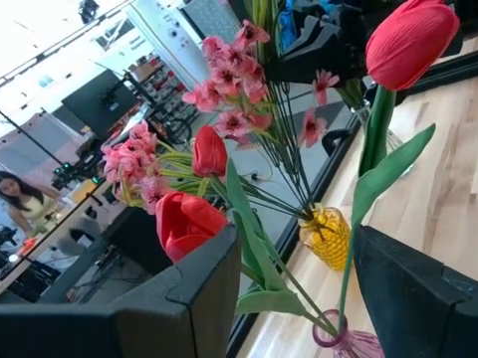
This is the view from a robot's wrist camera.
**Question:** Pulling a blind down over this picture from the top, which disappears first: the pink flower seen at <327, 80> or the green leaf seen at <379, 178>?
**Answer:** the pink flower

**Question:** After giving the photo a quarter turn to the right, is the gripper above or below the pink flower seen at <327, 80>?
**Answer:** above

**Question:** If the photo is cropped starting at the upper edge, would the red flower seen at <209, 150> be removed before the pink flower seen at <327, 80>?
**Answer:** no

**Question:** Starting at the green leaf in the picture, which horizontal direction leads away from the red flower seen at <209, 150>, right or left?
**Answer:** right

**Question:** Once the image is turned upside down by a half-turn rotation, is the red flower seen at <209, 150> on the left or right of the green leaf?
**Answer:** right

**Question:** If this were one lens of a stereo pair, which would show the smaller disparity between left and right images: the pink flower seen at <327, 80> or the green leaf?
**Answer:** the pink flower

